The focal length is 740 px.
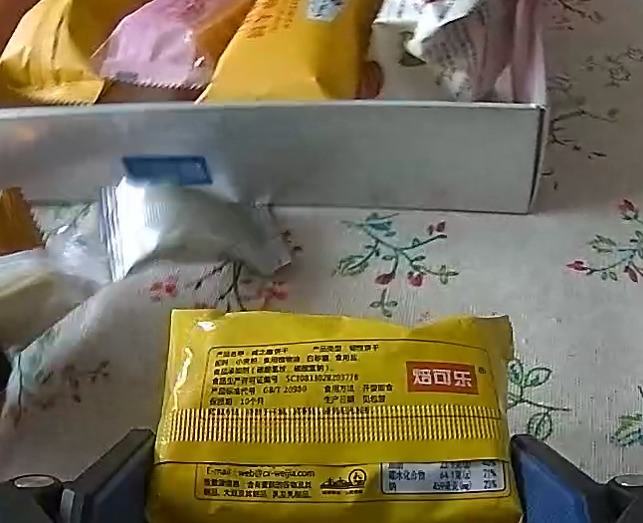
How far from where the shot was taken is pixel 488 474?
12.6 cm

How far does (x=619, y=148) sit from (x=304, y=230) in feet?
0.40

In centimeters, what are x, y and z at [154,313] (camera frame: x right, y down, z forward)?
(-5.4, 1.7, 23.7)

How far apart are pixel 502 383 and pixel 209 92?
0.16 m

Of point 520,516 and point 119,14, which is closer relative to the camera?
point 520,516

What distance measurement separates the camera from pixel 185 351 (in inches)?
5.70

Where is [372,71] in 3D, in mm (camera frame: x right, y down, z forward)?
(19, -69, 264)

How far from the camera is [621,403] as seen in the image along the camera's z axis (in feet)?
0.64

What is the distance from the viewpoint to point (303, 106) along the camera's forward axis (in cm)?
22.4

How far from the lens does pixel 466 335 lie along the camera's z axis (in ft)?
0.47

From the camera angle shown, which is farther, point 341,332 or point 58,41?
point 58,41

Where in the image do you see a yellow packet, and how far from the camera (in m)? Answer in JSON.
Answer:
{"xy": [336, 432], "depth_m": 0.131}

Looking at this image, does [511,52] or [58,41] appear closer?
[511,52]

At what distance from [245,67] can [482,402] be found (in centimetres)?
16.0

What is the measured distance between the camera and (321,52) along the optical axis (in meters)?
0.25

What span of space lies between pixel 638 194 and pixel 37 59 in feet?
0.80

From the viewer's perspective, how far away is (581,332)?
0.700 ft

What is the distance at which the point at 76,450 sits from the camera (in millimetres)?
208
